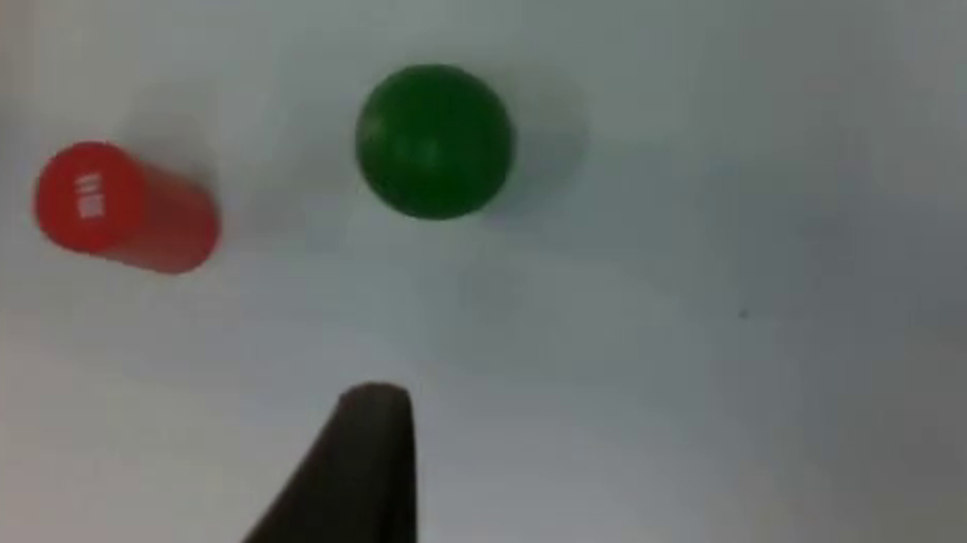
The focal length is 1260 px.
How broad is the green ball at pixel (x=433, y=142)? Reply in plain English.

About 44 millimeters.

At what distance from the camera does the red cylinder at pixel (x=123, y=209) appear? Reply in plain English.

Depth: 320 millimeters.

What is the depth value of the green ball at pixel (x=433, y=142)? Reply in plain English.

Looks like 335 millimeters.

